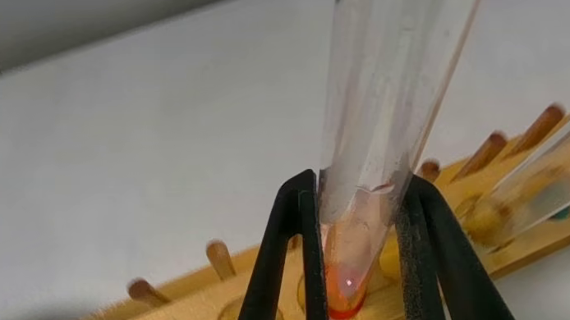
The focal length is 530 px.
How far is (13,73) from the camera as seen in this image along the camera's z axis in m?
0.32

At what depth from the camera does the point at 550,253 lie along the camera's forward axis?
0.27m

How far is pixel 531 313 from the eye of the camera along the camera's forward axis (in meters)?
0.25

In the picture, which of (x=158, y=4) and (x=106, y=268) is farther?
(x=158, y=4)

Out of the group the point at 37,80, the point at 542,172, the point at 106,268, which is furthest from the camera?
the point at 37,80

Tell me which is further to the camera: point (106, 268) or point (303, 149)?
point (303, 149)

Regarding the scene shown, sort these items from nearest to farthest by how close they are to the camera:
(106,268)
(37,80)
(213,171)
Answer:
(106,268) < (213,171) < (37,80)

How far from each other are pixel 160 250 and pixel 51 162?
0.265ft

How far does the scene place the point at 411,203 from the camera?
11.8 centimetres

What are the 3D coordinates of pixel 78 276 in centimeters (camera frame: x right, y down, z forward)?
(-10.3, 5.9, 26.7)

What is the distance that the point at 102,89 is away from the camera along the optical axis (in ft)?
1.03

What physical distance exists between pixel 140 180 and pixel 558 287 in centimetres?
22.6

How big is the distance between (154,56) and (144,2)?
0.03 meters

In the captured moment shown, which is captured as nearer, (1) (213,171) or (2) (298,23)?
(1) (213,171)

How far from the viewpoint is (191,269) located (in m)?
0.27

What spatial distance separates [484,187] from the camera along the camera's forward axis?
0.623 ft

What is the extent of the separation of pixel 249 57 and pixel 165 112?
60mm

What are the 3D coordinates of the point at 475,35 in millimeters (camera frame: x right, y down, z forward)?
(118, -76, 328)

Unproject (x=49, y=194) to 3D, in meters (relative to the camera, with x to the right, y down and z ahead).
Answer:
(-0.124, 0.019, 0.286)

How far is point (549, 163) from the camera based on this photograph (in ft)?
0.61

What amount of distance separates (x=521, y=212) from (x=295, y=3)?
211mm

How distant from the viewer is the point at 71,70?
0.32 metres

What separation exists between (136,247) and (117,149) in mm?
58
